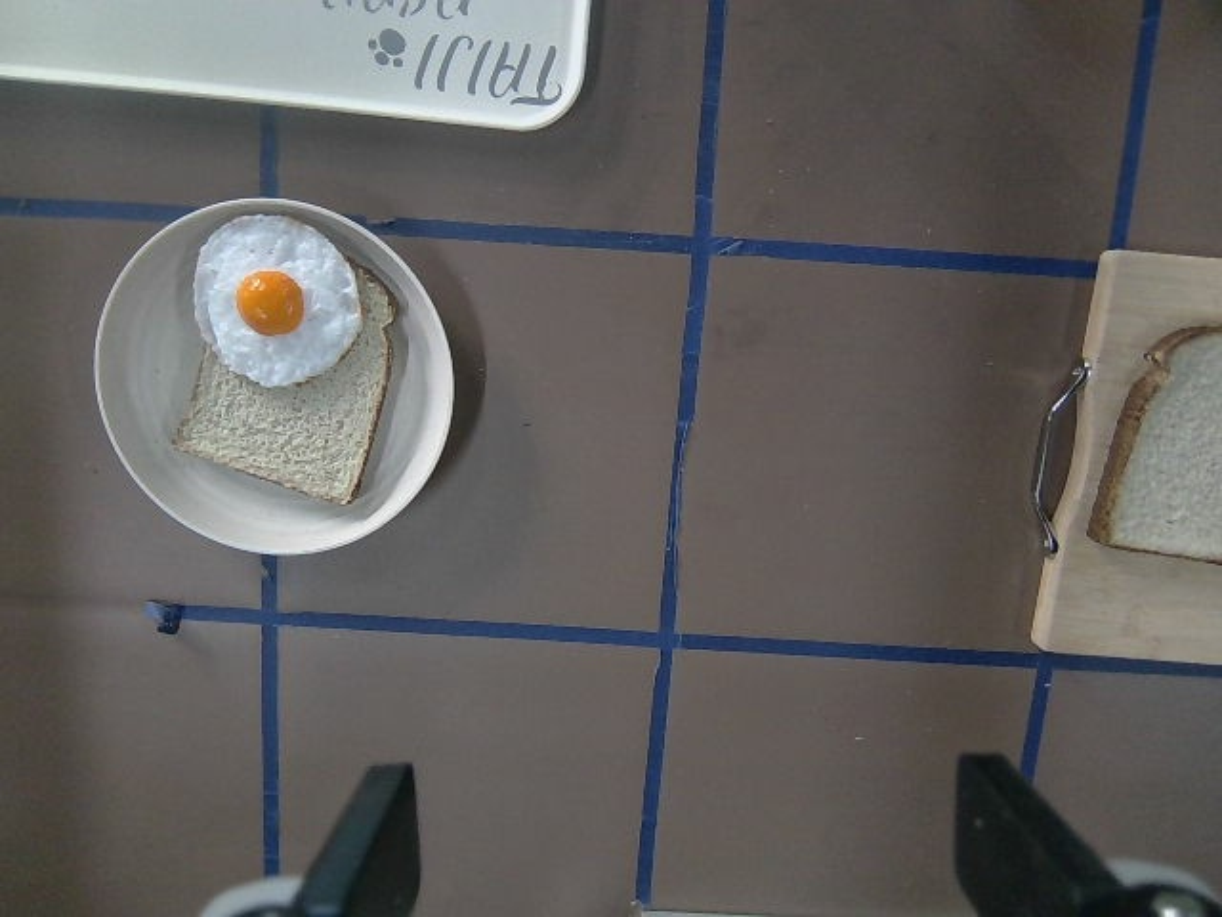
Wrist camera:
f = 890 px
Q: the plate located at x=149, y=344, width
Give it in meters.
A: 0.197 meters
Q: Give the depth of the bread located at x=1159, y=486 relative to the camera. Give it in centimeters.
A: 50.4 centimeters
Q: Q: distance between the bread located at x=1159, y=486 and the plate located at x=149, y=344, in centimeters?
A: 57.8 centimeters
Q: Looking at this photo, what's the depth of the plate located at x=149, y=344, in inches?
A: 19.7 inches
